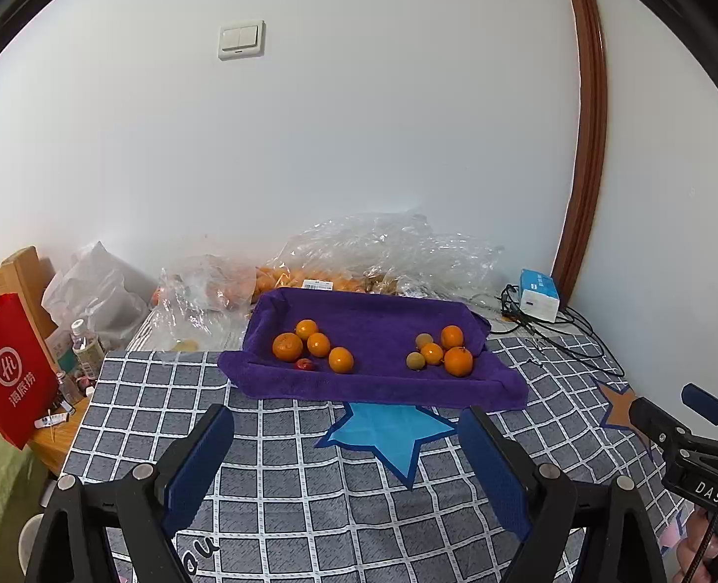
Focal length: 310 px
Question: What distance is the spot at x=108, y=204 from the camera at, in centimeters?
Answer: Roughly 50.5 centimeters from the viewpoint.

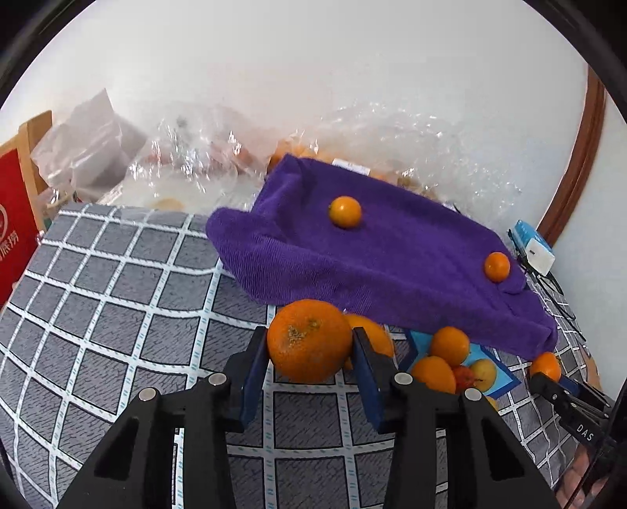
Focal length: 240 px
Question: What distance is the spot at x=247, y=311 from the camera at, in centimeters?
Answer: Roughly 15.4 centimeters from the viewpoint.

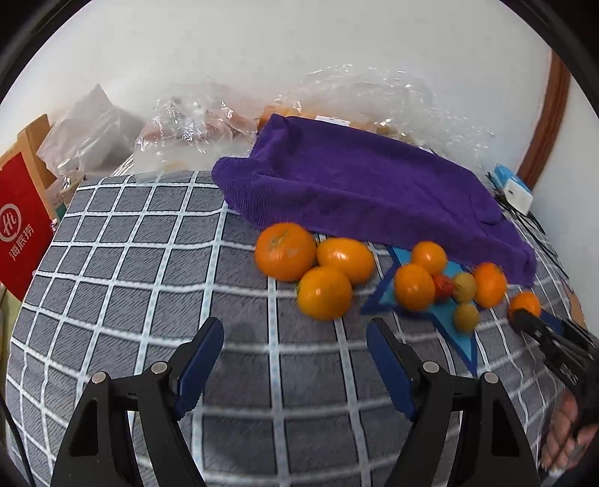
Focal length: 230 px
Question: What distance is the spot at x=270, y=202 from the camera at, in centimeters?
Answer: Roughly 17.1 centimeters from the viewpoint.

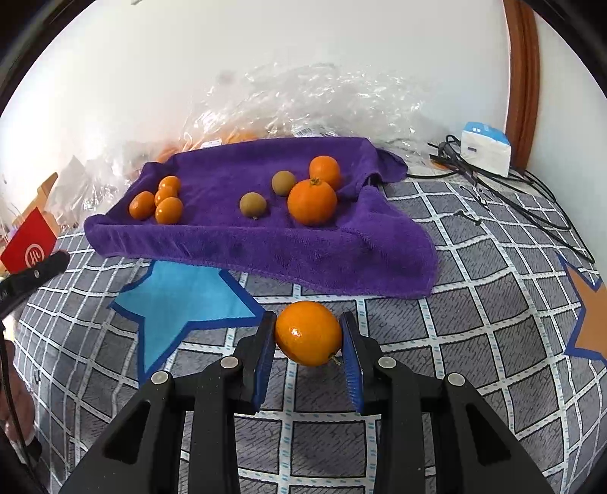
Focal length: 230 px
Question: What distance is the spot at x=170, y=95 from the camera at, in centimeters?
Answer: Roughly 36.3 centimeters from the viewpoint.

